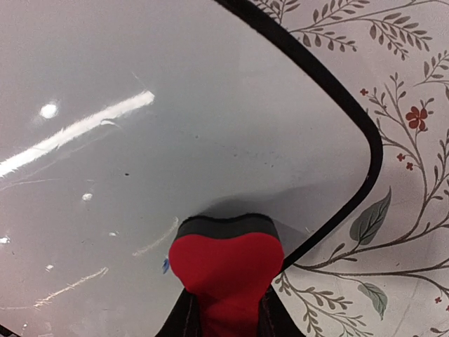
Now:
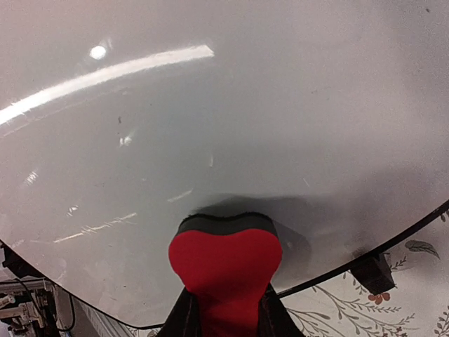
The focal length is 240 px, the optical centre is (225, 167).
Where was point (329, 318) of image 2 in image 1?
out of view
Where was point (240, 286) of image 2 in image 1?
moved
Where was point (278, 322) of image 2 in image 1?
on the gripper
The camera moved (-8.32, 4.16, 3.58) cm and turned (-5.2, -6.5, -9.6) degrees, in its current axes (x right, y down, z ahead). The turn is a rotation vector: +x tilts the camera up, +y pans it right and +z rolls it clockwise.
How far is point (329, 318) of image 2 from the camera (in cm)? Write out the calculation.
Match in image 1: out of view, so can't triangulate
Depth by eye ≈ 12.9 cm
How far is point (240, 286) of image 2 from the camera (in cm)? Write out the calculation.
Match in image 1: it moved, so can't triangulate
Depth by eye ≈ 7.6 cm
